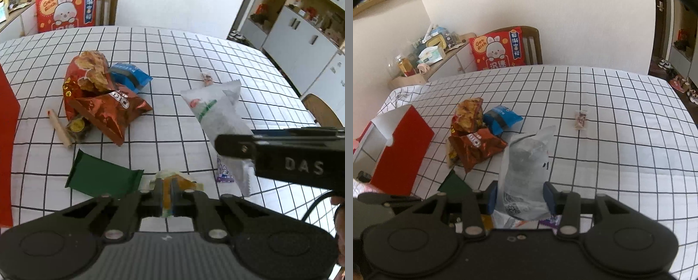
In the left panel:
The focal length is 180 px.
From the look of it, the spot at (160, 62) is 344 mm from the camera.
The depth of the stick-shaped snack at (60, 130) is 210 mm.
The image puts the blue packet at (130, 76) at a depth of 255 mm.
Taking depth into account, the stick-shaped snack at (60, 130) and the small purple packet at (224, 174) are 236 mm apart.
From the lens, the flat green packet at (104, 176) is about 195 mm away.
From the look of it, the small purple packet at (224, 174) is 235 mm from the camera.
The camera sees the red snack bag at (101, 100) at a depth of 193 mm.
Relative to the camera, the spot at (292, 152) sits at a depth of 69 mm.
